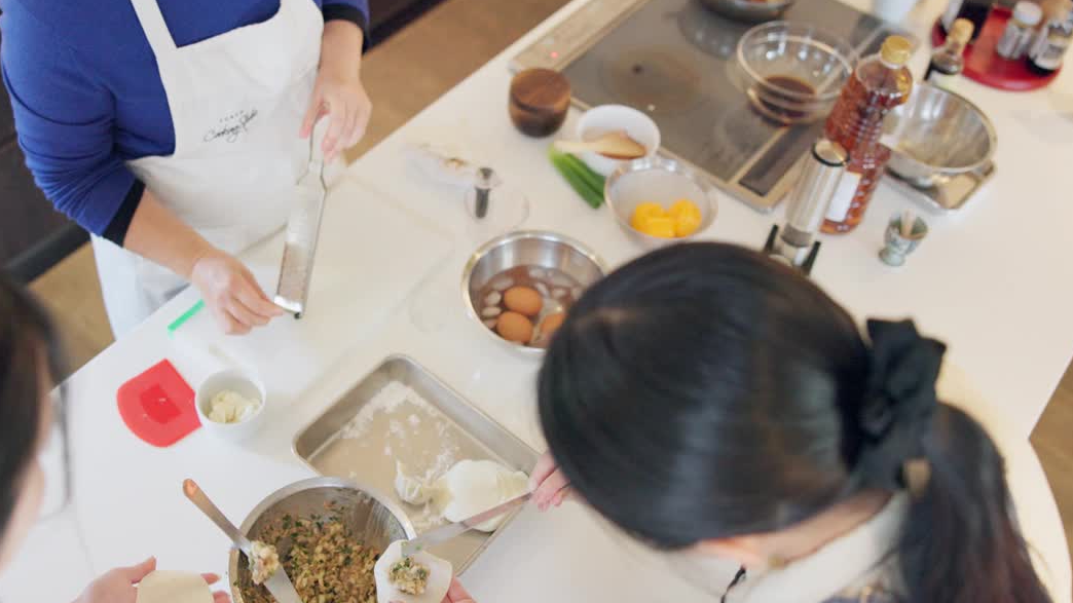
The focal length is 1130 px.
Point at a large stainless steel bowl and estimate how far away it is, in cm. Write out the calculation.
Pixel: (309, 503)
Opposite edges: (233, 600), (381, 495)
Size in pixels = √((381 − 233)² + (600 − 495)²) = 181 px
Actual size ≈ 19.9 cm
Depth = focal length × actual size ÷ size in pixels = 1130 × 19.9 ÷ 181 = 124.2 cm
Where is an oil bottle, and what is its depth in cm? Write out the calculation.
Pixel: (866, 128)
Opposite edges: (837, 233), (895, 36)
Size in pixels = √((895 − 837)² + (233 − 36)²) = 205 px
Actual size ≈ 26.5 cm
Depth = focal length × actual size ÷ size in pixels = 1130 × 26.5 ÷ 205 = 146.1 cm
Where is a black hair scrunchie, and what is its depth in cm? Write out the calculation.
Pixel: (896, 402)
Opposite edges: (882, 487), (910, 322)
Size in pixels = √((910 − 882)² + (487 − 322)²) = 167 px
Actual size ≈ 12.3 cm
Depth = focal length × actual size ÷ size in pixels = 1130 × 12.3 ÷ 167 = 83.2 cm
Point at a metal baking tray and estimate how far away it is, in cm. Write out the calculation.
Pixel: (411, 445)
Opposite edges: (324, 414), (529, 472)
Size in pixels = √((529 − 324)² + (472 − 414)²) = 213 px
Actual size ≈ 26.0 cm
Depth = focal length × actual size ÷ size in pixels = 1130 × 26.0 ÷ 213 = 137.9 cm
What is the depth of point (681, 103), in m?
1.774
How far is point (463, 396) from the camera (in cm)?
137.3
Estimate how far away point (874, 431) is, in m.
0.837
